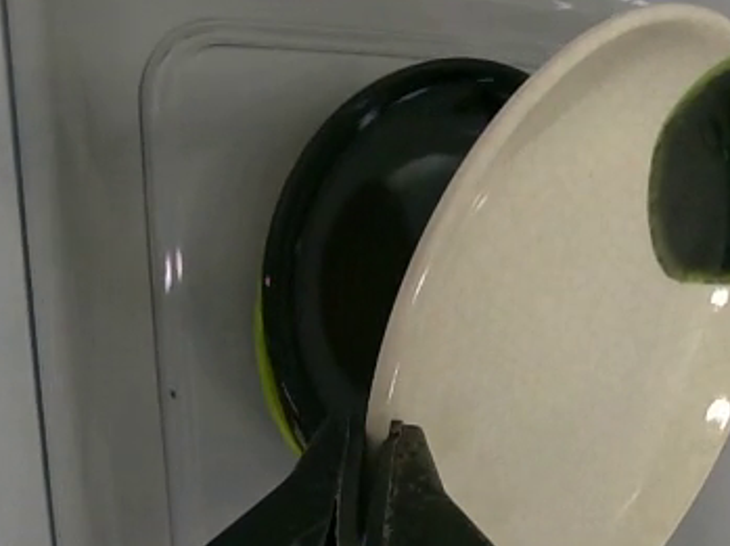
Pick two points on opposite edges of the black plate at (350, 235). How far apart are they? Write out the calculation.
True size: about 12.6 cm
Edges: (270, 401), (441, 59)
Size in pixels = sqrt((441 - 270)^2 + (401 - 59)^2) = 382 px
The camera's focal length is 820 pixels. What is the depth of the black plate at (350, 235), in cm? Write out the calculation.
Distance = focal length * true size / size in pixels = 820 * 12.6 / 382 = 27.0 cm
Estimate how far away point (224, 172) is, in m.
0.281
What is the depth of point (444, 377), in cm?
16.8
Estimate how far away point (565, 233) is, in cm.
18.3
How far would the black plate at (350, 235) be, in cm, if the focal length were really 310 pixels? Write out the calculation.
Distance = focal length * true size / size in pixels = 310 * 12.6 / 382 = 10.2 cm
